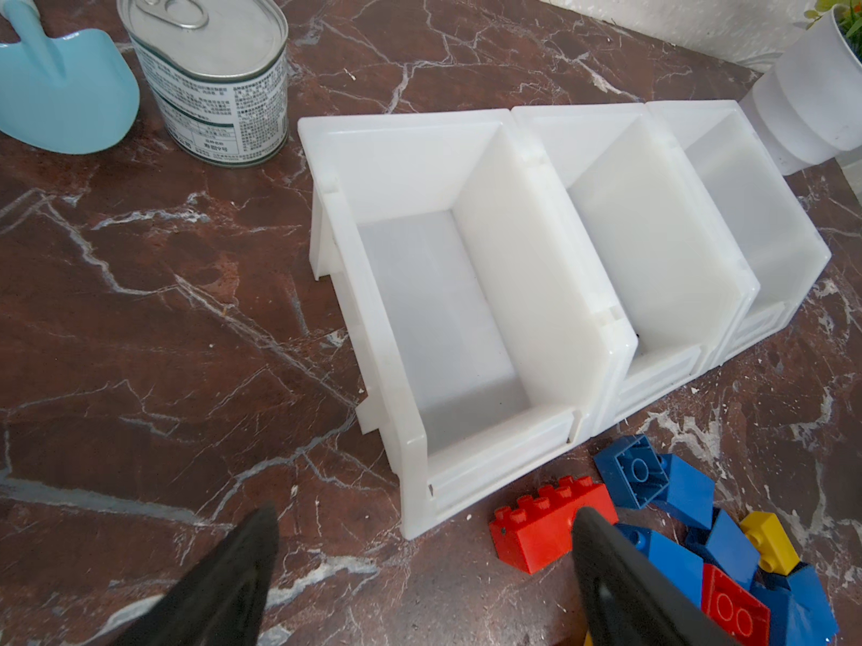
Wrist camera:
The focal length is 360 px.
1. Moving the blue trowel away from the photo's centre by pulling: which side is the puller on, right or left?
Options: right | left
left
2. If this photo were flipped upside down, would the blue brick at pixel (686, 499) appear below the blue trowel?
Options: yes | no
no
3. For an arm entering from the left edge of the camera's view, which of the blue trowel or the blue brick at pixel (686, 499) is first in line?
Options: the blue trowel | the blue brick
the blue trowel
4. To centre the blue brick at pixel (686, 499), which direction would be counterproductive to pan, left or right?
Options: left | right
left
